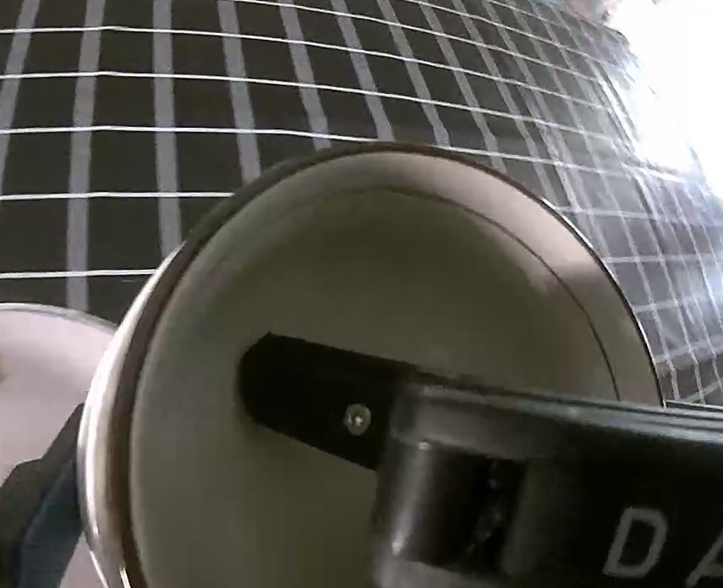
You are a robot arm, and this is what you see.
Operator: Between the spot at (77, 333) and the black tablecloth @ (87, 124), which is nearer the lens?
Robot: The spot at (77, 333).
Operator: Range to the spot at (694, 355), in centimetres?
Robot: 38.3 cm.
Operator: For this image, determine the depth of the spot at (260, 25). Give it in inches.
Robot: 12.2 in.
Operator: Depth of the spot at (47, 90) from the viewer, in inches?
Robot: 8.9 in.
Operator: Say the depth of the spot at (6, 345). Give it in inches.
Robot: 5.9 in.
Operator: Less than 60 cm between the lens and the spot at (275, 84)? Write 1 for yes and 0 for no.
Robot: 1
